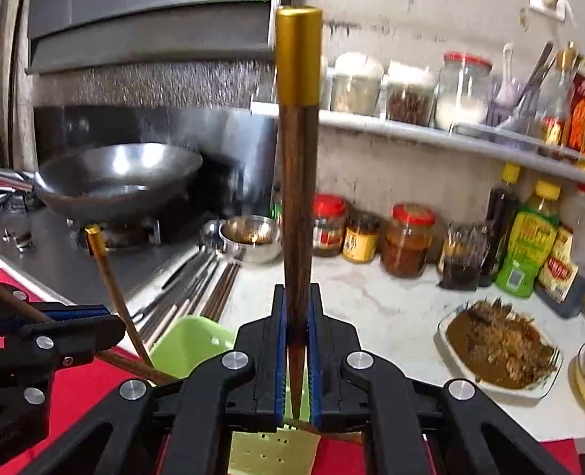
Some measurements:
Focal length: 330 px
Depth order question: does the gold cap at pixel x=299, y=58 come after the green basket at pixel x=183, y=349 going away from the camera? no
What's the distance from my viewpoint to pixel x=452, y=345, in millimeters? About 413 millimeters from the camera.
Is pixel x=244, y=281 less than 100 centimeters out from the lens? yes
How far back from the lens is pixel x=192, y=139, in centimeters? About 71.5 centimeters from the camera.
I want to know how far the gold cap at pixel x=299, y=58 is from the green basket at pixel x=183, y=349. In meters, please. Estimated: 0.272 meters.
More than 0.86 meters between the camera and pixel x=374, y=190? no
